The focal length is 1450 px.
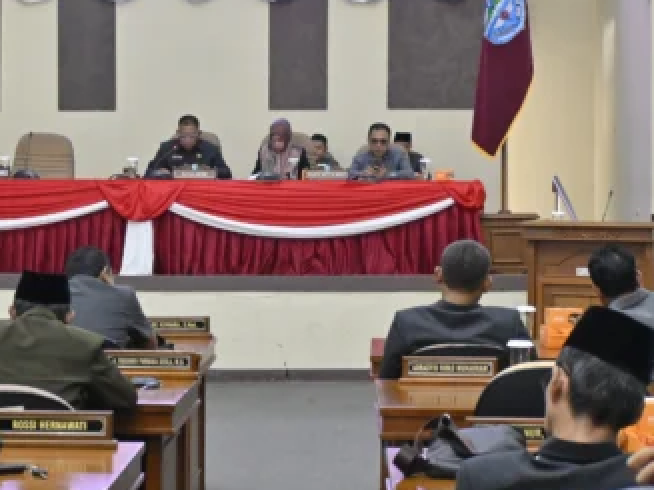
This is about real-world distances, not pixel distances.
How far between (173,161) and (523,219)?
2370mm

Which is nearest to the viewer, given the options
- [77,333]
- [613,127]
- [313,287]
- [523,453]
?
[523,453]

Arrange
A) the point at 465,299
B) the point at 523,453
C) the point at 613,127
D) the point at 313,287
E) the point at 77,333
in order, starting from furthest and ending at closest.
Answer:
the point at 613,127
the point at 313,287
the point at 465,299
the point at 77,333
the point at 523,453

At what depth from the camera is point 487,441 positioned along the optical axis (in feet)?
8.98

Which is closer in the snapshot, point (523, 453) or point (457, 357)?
point (523, 453)

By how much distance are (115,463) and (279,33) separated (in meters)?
9.38

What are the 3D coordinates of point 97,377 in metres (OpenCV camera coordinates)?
(-0.60, 0.35, 3.77)

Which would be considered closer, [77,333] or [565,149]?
[77,333]

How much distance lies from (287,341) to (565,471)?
6546mm

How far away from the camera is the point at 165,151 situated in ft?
32.6

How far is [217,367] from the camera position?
8837mm

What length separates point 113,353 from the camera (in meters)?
4.52

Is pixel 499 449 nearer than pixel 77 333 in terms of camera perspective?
Yes

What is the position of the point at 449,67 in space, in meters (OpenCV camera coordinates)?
(1.01, -1.47, 12.02)

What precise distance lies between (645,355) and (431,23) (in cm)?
989

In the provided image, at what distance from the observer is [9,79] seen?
12041 mm

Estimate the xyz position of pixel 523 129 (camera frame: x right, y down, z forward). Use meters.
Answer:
(1.65, -0.98, 12.32)

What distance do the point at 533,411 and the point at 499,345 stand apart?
0.86 metres

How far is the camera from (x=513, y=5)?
9.68 m

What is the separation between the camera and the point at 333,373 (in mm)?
8806

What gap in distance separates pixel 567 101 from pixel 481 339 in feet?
26.6

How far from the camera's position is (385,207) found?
346 inches

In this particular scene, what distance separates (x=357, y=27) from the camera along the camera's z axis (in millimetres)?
12041
